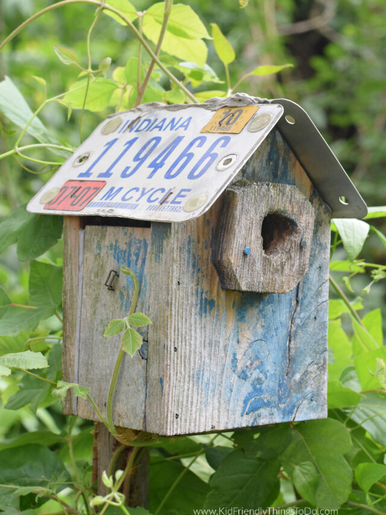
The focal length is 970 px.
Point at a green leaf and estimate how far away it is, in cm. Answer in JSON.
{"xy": [324, 460], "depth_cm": 66.5}
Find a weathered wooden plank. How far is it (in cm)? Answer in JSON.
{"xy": [234, 328], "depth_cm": 62.6}
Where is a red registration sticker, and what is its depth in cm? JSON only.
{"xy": [75, 195], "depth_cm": 66.0}
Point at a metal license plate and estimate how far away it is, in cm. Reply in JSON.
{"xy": [157, 162], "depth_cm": 63.3}
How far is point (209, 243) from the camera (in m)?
0.610
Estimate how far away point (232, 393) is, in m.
0.626
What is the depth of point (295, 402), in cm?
66.2
